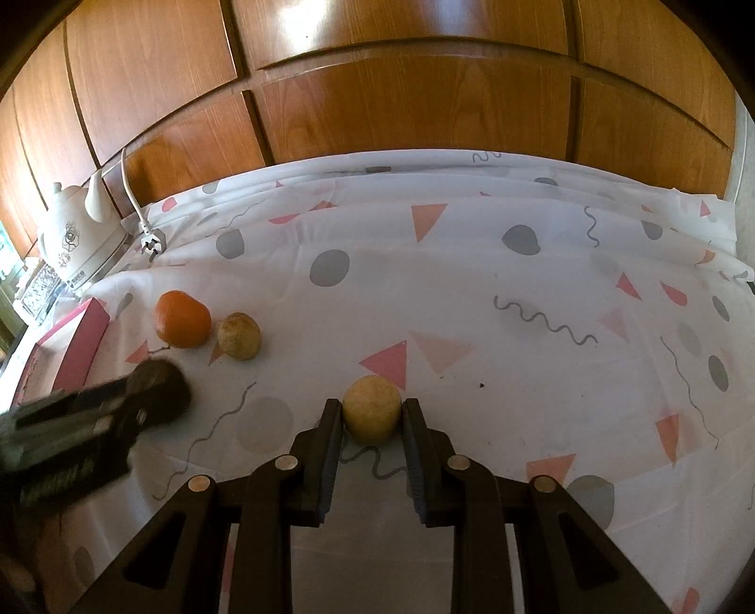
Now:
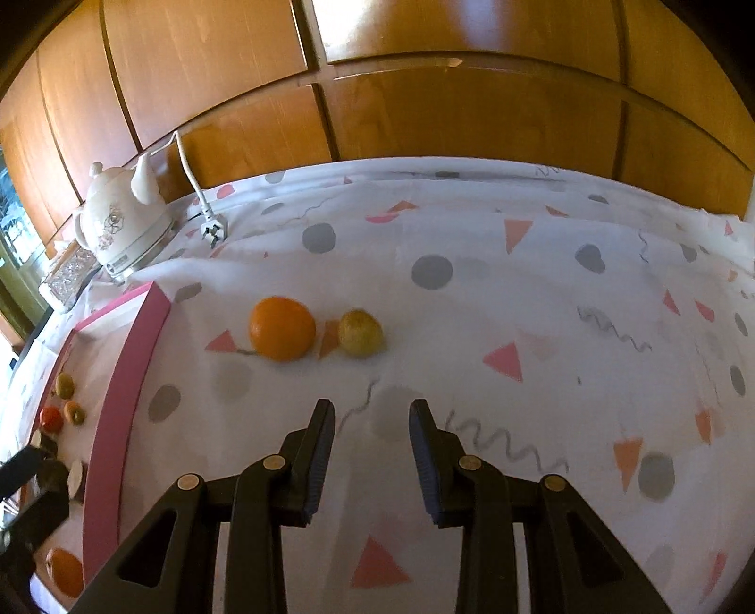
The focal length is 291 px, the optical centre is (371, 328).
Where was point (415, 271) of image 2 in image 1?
[314, 269]
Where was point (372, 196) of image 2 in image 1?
[294, 198]
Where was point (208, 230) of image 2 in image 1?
[147, 244]
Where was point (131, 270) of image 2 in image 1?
[88, 285]
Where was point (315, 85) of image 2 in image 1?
[247, 92]
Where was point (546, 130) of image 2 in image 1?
[483, 113]
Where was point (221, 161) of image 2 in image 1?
[166, 174]
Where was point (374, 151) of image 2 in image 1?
[305, 153]
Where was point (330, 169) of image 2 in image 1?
[262, 174]
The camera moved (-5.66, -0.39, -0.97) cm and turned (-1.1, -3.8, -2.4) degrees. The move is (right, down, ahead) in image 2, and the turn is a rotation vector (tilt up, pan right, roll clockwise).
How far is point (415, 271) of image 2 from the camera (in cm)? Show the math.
Same point in image 1: (314, 269)
Lens distortion: small
With the camera's turn undone = (314, 269) rotated by (1.1, 3.8, 2.4) degrees = (336, 262)
Shift in x = 336 - 415 = -79 px
Pixels from centre = 336 - 371 = -35 px
Depth = (focal length * move right - pixels from centre * move ahead) / shift = (291 * (-5.66) - (-35) * (-0.97)) / (-79) = (-1647.06 - 33.95) / (-79) = -1681.01 / (-79) = 21.3 cm
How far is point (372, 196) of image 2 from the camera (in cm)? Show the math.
Same point in image 1: (294, 198)
Lens distortion: too large to triangulate
Estimated depth: about 28.4 cm
